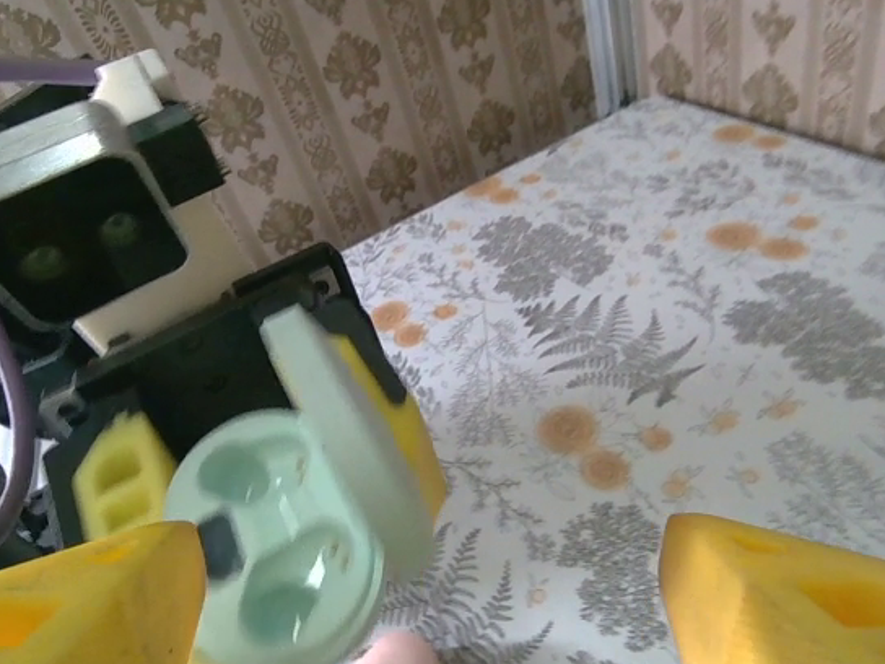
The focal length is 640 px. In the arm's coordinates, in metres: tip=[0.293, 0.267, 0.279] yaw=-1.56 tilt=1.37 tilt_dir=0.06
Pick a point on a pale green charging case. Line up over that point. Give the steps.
Pale green charging case: at (313, 490)
Where the gripper would land: below the image
Offset right in the image ≈ -0.031 m
Offset up in the image ≈ 0.030 m
Image right, in the arm's axes = (cos(yaw), sin(yaw)) = (cos(-1.56), sin(-1.56)) = (0.011, -1.000)
Image up, in the arm's axes = (-sin(yaw), cos(yaw)) = (1.000, 0.011)
Move = offset right × image right + offset up × image up = -0.031 × (0.011, -1.000) + 0.030 × (1.000, 0.011) = (0.030, 0.031) m
Target = tip + move = (0.293, 0.267) + (0.030, 0.031) = (0.323, 0.298) m
Length of the move = √(0.030² + 0.031²) = 0.043 m
Lined up before the move (within 0.02 m)? 0.043 ≥ 0.02, so no
